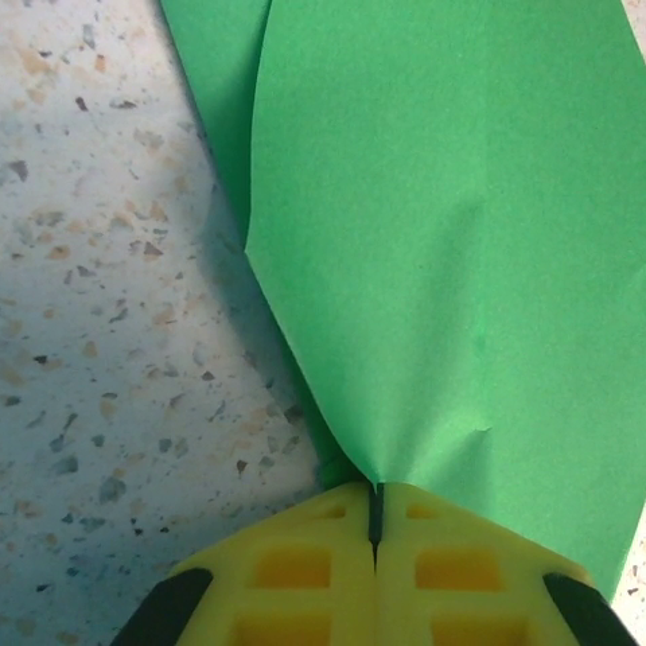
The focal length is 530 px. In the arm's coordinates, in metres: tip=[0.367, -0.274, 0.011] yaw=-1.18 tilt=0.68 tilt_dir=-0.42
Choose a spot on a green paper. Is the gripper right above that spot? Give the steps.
Green paper: pixel (477, 269)
Where the gripper would land: (367, 509)
Error right in the picture ≈ 0.023 m
Error up in the picture ≈ 0.043 m
Picture right, in the arm's axes = (cos(yaw), sin(yaw)) = (cos(-1.18), sin(-1.18)) = (0.381, -0.925)
Picture up, in the arm's axes = (-sin(yaw), cos(yaw)) = (0.925, 0.381)
Move = error right · picture right + error up · picture up = 0.023 · (0.381, -0.925) + 0.043 · (0.925, 0.381) = (0.049, -0.005) m
Goal = tip + move = (0.367, -0.274) + (0.049, -0.005) = (0.416, -0.279) m
Length of the move = √(0.049² + (-0.005)²) = 0.049 m
Lined up (within 0.02 m)? 0.049 ≥ 0.02, so no
